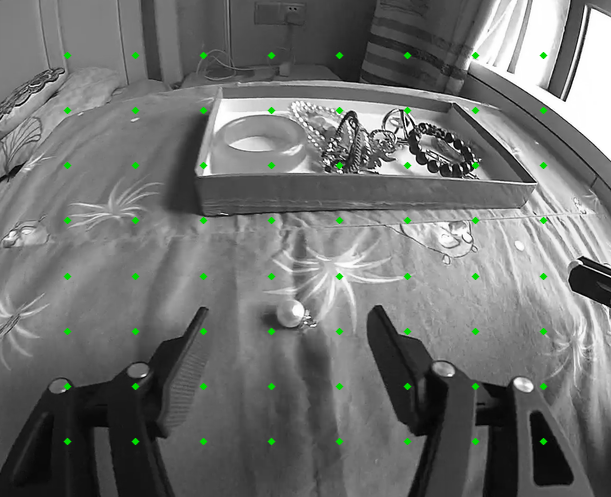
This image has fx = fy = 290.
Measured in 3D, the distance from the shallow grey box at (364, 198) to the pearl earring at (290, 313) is 97 mm.
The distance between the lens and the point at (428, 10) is 546 mm.
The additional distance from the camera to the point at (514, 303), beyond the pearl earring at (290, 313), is 24 mm.
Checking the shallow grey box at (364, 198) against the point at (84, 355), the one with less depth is the point at (84, 355).
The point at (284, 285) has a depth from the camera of 156 mm.
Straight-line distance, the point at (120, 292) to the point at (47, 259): 75 mm.
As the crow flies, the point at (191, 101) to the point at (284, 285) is 278 mm.
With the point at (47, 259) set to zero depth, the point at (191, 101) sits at 161 mm.
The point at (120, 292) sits 141 mm from the camera.
